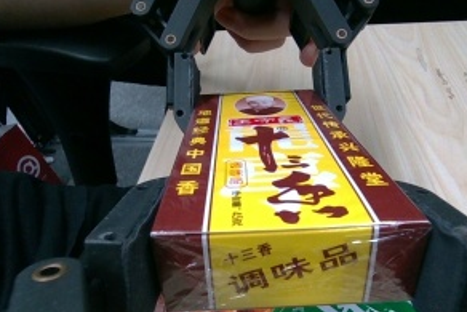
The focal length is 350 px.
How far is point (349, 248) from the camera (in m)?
0.075
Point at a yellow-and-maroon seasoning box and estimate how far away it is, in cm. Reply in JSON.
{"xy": [291, 228], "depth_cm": 7.3}
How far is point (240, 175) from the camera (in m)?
0.091
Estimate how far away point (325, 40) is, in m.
0.164
